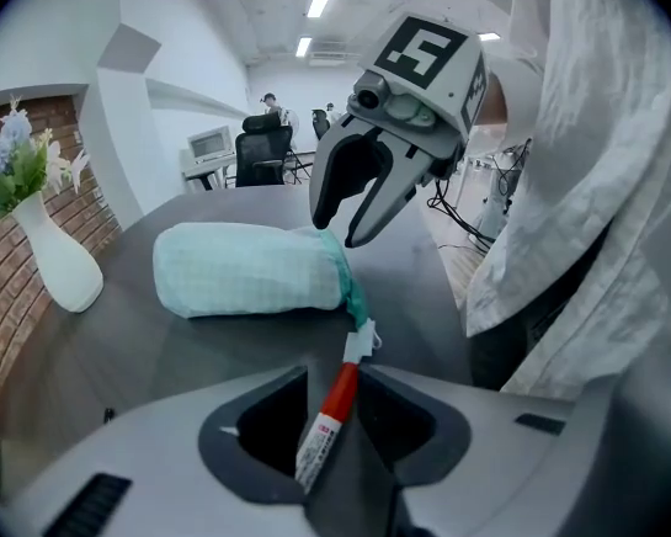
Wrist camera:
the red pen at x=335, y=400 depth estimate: 4.1in
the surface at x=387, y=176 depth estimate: 5.4in
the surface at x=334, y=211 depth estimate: 7.1in
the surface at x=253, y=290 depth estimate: 5.7in
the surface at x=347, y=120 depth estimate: 6.0in
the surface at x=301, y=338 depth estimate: 5.9in
